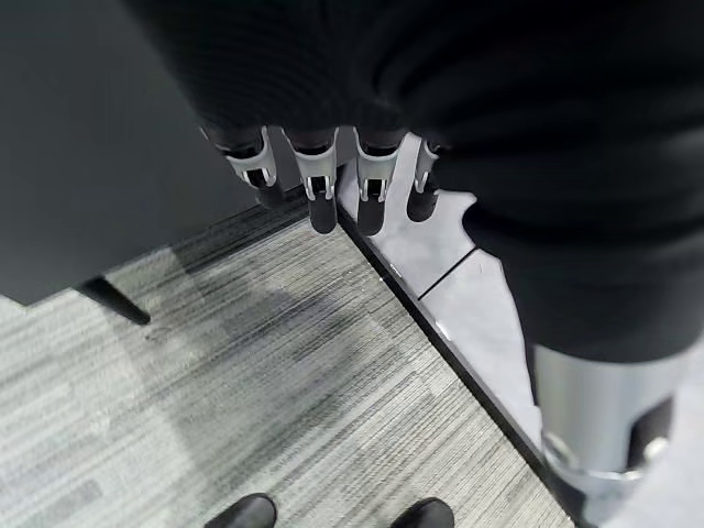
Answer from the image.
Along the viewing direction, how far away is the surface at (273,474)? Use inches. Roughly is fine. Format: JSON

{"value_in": 21}

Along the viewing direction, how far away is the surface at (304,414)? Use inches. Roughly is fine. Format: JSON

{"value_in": 22}

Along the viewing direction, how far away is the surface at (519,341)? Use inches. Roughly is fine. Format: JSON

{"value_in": 18}

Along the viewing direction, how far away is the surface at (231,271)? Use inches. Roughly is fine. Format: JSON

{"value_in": 25}

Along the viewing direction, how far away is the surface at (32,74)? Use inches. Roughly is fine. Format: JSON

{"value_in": 7}

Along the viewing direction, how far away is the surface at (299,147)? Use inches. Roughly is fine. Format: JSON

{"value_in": 5}

